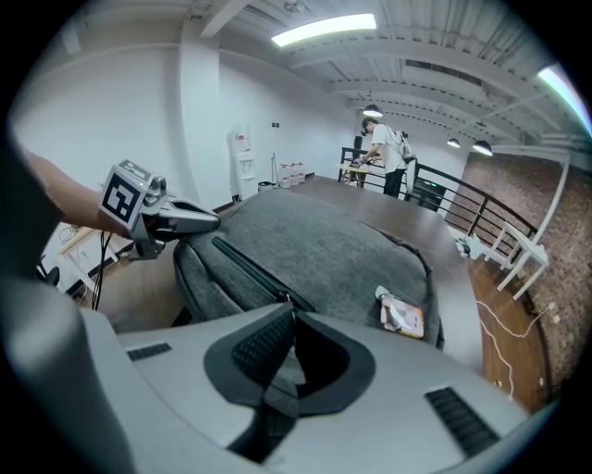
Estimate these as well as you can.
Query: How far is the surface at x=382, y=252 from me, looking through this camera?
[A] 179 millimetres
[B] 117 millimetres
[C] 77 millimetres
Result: A
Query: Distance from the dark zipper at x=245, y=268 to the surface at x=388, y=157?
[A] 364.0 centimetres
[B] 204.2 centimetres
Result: B
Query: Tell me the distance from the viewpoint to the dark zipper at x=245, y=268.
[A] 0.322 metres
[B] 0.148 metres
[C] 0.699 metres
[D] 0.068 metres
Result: B
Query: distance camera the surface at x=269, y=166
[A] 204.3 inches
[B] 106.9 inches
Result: B
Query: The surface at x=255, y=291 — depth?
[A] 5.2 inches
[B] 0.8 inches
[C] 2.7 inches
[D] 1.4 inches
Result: A
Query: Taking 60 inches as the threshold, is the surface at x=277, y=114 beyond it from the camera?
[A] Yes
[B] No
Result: A
